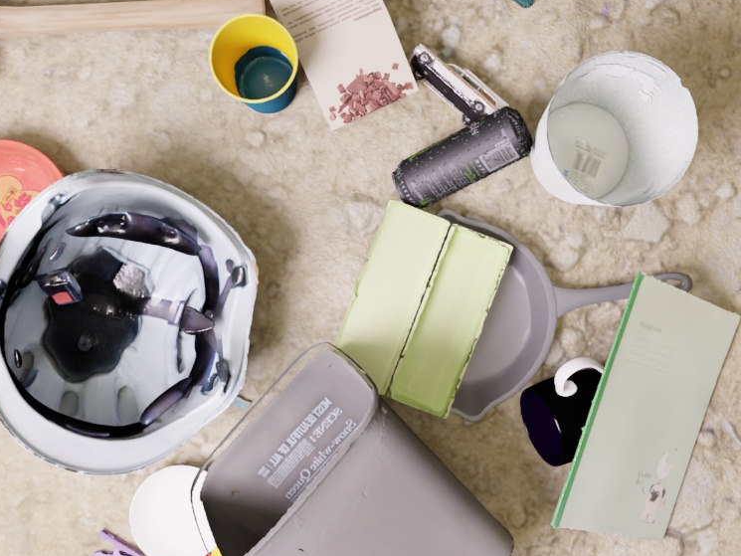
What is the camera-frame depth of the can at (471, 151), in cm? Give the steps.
Edges: (396, 192), (526, 125)
Physical span across the line of sight ≈ 14.3 cm
Apparent span = √((526 − 396)² + (192 − 125)²) = 146 px
Focal length ≈ 910 px
Distance = focal length × physical span / apparent span = 910 × 14.3 / 146 = 89.1 cm
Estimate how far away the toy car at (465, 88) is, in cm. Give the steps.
Edges: (413, 49), (491, 114)
Physical span across the line of sight ≈ 10.2 cm
Apparent span = √((491 − 413)² + (114 − 49)²) = 102 px
Distance = focal length × physical span / apparent span = 910 × 10.2 / 102 = 91.0 cm
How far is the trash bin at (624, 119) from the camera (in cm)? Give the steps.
Edges: (536, 129), (699, 129)
Physical span across the line of sight ≈ 15.4 cm
Apparent span = 699 − 536 = 163 px
Distance = focal length × physical span / apparent span = 910 × 15.4 / 163 = 86.0 cm
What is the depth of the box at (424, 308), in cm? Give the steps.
Edges: (451, 221), (383, 395)
Physical span across the line of sight ≈ 18.5 cm
Apparent span = √((451 − 383)² + (395 − 221)²) = 187 px
Distance = focal length × physical span / apparent span = 910 × 18.5 / 187 = 90.0 cm
